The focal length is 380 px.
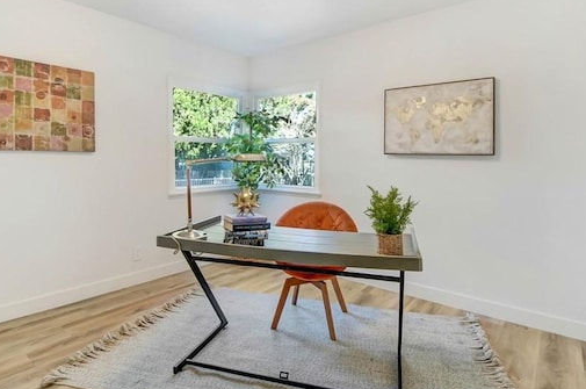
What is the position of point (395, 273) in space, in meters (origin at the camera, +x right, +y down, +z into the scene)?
(0.93, 0.72, 3.47)

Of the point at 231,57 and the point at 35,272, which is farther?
the point at 231,57

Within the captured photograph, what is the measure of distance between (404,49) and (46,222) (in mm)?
3254

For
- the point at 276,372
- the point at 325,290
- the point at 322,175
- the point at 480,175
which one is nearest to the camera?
the point at 276,372

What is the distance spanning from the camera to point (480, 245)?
2965 millimetres

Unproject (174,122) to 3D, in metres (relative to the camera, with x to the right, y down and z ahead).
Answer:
(-1.21, -0.74, 3.79)

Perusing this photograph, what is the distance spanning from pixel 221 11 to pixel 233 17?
17cm

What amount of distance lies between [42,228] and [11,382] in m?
1.24

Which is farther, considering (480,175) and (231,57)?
(231,57)

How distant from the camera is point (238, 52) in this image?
4.30 meters

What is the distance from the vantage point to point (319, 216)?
2.79 meters

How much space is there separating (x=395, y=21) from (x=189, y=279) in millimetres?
3047

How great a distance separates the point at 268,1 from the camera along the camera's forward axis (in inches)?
113

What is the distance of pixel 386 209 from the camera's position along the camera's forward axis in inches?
70.2

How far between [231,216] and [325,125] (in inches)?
75.7

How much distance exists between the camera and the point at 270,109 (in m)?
4.39

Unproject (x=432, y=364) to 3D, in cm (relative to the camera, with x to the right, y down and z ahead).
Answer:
(80, 97, 220)

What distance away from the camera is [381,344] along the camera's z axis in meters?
2.42

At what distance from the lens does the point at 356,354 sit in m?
2.29

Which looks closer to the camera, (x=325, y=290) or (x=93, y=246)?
(x=325, y=290)

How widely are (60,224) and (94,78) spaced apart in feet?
4.05

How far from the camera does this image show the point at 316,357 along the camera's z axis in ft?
7.38

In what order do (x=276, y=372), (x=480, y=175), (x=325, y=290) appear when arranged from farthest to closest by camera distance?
(x=480, y=175) > (x=325, y=290) > (x=276, y=372)
